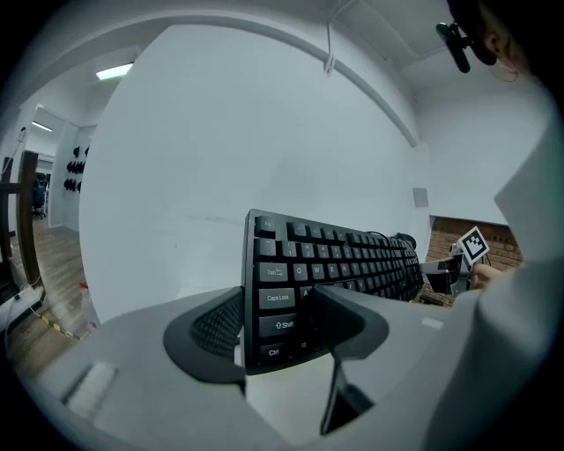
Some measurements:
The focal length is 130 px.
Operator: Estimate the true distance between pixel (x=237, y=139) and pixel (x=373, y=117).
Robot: Approximately 97 cm.
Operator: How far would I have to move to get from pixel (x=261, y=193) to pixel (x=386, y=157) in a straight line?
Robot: Approximately 97 cm.
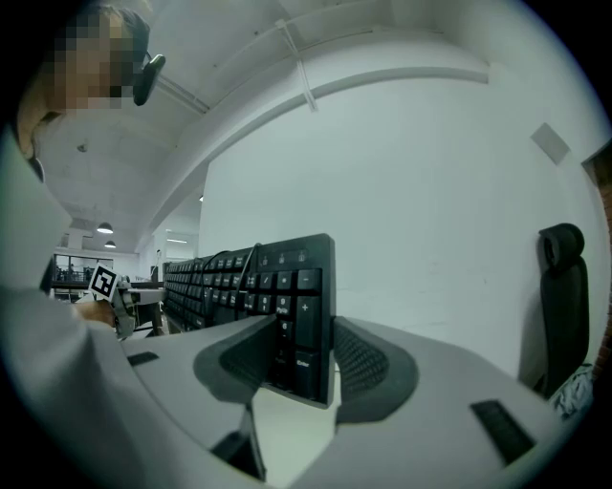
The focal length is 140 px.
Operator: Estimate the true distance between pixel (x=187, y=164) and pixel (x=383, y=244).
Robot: Approximately 207 cm.
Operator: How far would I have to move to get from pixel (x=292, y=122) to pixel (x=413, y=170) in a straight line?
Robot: Approximately 72 cm.
